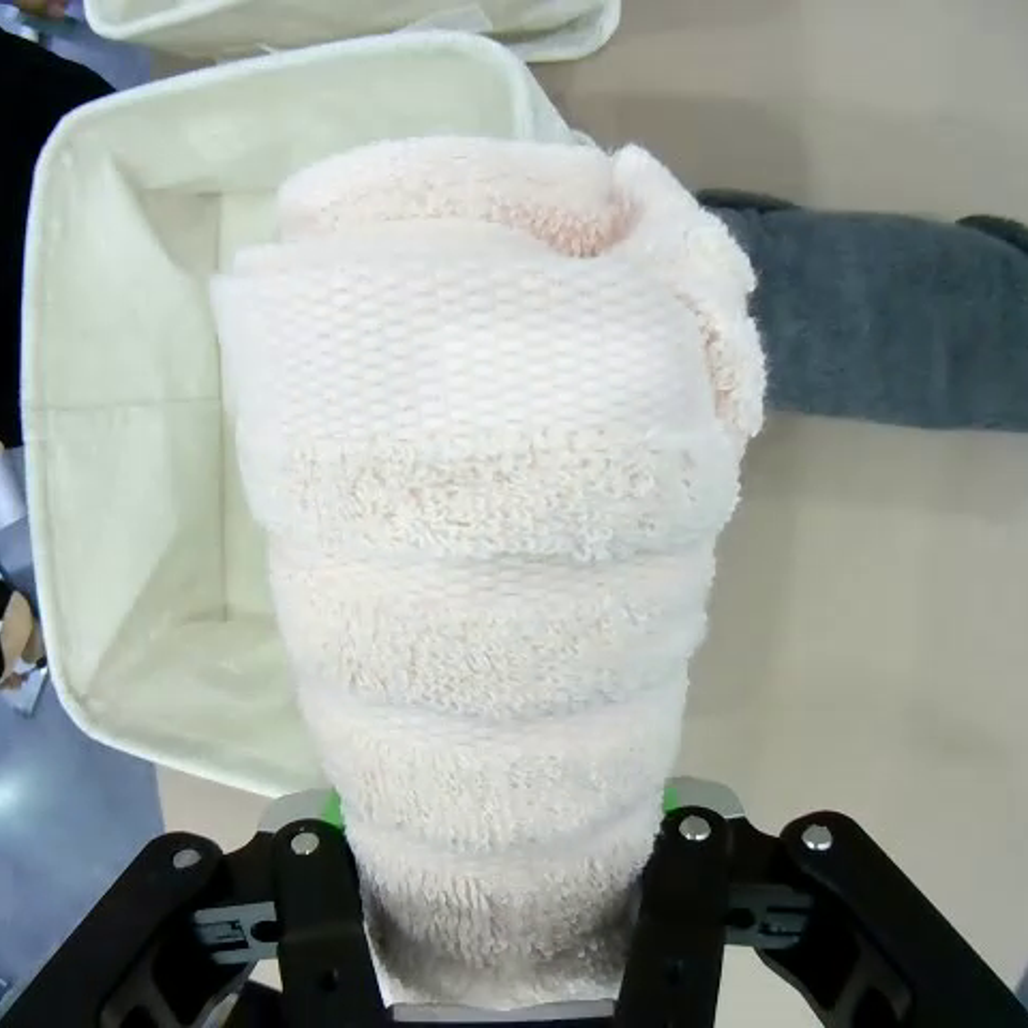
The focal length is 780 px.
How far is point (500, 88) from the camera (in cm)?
22.4
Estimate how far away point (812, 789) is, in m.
0.365
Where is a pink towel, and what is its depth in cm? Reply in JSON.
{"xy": [493, 538], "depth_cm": 7.8}
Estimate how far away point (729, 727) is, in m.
0.371
